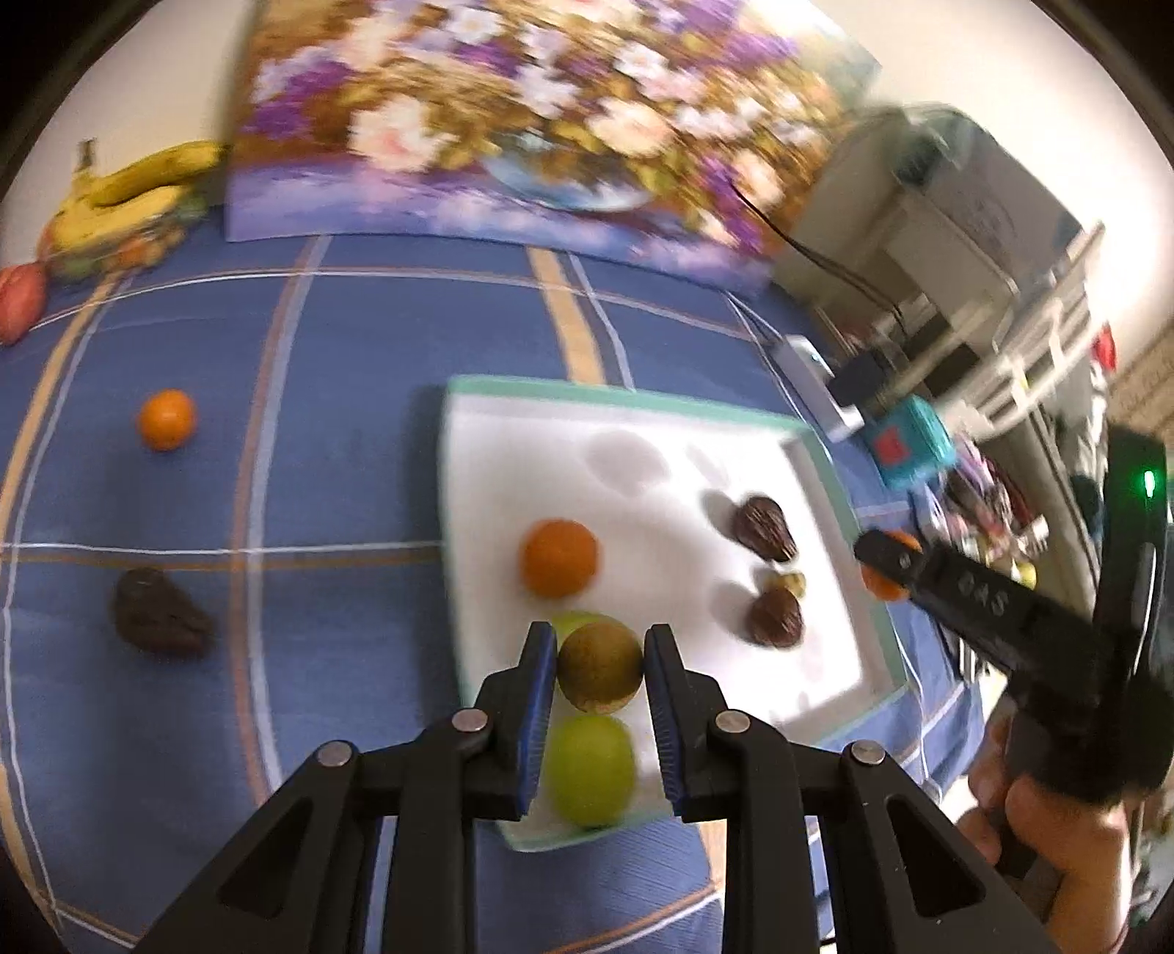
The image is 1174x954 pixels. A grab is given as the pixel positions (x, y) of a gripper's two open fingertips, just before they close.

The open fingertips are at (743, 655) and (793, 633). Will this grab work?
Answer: Yes

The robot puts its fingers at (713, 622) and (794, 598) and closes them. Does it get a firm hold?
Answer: No

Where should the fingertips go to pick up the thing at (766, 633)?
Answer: [[742, 563], [783, 688]]

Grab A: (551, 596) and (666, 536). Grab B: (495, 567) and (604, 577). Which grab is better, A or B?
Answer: B

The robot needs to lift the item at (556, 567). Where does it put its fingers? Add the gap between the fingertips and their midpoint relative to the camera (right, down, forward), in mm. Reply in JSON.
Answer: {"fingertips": [[506, 531], [597, 608]], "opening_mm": 59, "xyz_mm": [-21, 27, 219]}

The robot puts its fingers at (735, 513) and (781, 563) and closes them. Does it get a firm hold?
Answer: No

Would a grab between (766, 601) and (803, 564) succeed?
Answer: No

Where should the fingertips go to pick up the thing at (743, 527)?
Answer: [[709, 508], [803, 565]]

